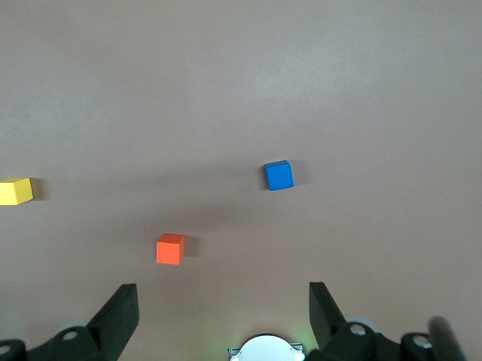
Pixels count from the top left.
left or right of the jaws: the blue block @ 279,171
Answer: right
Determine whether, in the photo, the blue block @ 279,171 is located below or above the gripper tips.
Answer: above
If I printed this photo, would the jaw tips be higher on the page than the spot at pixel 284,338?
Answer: yes
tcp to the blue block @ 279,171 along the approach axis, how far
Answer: about 423 mm
